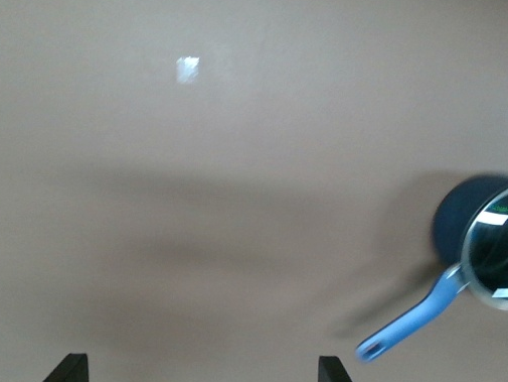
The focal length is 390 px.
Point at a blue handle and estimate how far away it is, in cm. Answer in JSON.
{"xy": [449, 285], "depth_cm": 51.1}
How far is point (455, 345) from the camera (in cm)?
62.3
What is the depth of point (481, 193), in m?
0.50
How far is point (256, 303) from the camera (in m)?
0.59
